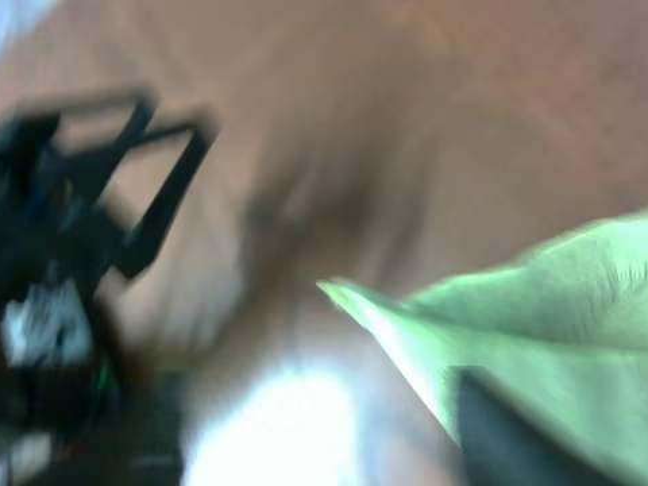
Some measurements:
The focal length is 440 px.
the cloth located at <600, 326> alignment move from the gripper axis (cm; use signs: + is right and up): [17.8, -8.9]
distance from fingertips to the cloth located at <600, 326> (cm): 25.1
